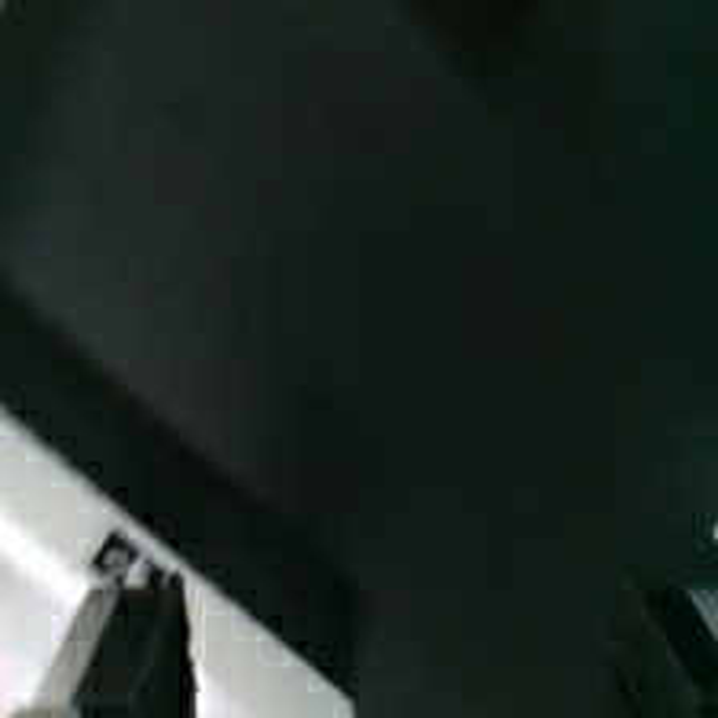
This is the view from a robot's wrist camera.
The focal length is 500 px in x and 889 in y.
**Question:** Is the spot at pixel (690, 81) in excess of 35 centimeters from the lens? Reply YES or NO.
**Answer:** NO

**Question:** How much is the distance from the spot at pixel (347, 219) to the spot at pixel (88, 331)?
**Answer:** Roughly 9.1 centimeters in a straight line.

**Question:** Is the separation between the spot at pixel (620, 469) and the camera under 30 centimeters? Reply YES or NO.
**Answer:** YES

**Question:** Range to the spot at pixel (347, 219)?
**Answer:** Roughly 18.0 centimeters from the viewpoint.

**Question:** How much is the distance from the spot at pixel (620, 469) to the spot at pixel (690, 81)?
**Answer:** About 8.7 centimeters apart.

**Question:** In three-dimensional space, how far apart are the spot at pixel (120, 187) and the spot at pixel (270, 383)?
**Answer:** Around 6.2 centimeters.

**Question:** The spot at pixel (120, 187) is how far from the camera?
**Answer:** Estimated at 16.9 centimeters.

